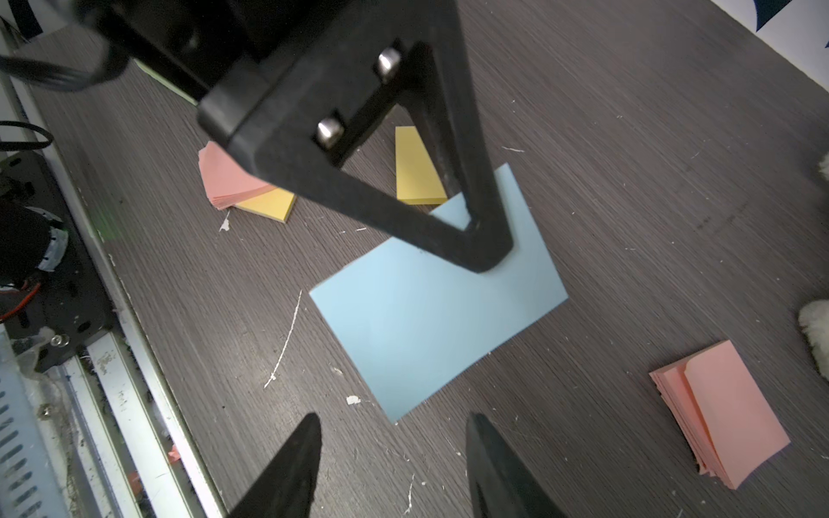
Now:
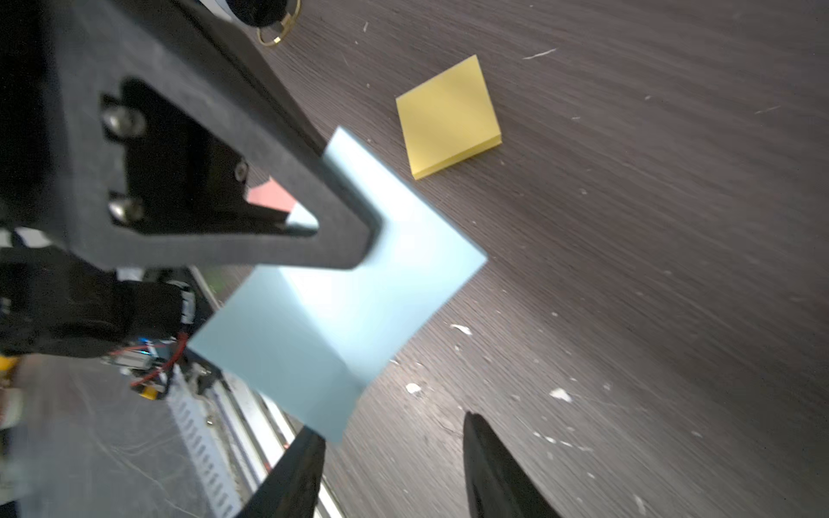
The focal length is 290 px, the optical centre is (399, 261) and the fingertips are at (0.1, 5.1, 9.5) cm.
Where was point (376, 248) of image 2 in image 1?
[502, 263]
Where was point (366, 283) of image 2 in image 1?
[475, 292]
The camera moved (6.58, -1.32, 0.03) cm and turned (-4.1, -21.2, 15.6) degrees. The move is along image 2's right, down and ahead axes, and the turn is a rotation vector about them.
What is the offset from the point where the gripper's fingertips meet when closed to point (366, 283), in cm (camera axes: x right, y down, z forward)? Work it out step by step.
In image 1: (475, 292)
Lens distortion: small
Corrected for the turn = (475, 292) rotated by (4.1, 21.2, -15.6) degrees = (611, 233)
Parallax in x = 611 - 366 = 245 px
Pixels from centre = 611 - 399 = 212 px
Depth = (focal length · move right - pixels from centre · move ahead) / parallax = (290 · 6.58 - 212 · 0.03) / 245 = (1908.2 - 6.36) / 245 = 1901.84 / 245 = 7.8 cm
Right of the camera = (x - centre x) · depth / focal length = (366 - 399) · 7.8 / 290 = -0.9 cm
Down from the camera = (y - centre y) · depth / focal length = (283 - 261) · 7.8 / 290 = 0.6 cm
Offset = (right, down, depth) - fingertips = (-0.9, 0.6, 7.8) - (0.1, 5.1, 9.5) = (-1.0, -4.5, -1.7) cm
Between the fingers? no
